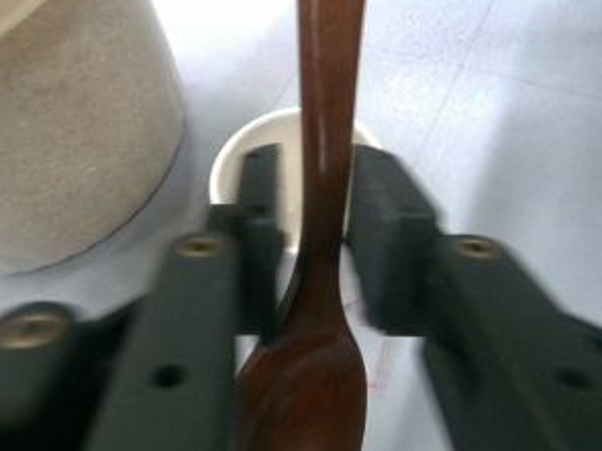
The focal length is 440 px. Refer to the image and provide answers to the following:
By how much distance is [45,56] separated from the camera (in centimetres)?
14.2

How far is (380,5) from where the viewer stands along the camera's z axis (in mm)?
301

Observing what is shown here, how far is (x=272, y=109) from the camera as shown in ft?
0.872

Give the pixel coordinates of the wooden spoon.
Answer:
(321, 233)

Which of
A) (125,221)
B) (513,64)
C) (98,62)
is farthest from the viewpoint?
(513,64)

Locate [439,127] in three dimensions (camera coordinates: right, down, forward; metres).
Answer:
(0.075, -0.053, 0.244)

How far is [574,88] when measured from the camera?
0.811ft

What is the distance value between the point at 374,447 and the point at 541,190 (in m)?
0.144

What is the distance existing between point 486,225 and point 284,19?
0.197m

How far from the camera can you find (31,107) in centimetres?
14.7

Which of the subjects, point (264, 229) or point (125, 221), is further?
point (125, 221)

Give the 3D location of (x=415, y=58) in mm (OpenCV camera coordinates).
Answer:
(70, -102, 273)

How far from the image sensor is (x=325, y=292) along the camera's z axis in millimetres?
92

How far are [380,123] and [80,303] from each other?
0.186 metres

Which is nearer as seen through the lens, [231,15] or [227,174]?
[227,174]

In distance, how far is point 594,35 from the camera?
26.5cm

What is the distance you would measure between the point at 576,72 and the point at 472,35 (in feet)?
0.205

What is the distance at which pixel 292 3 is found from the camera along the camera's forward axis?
0.313 meters
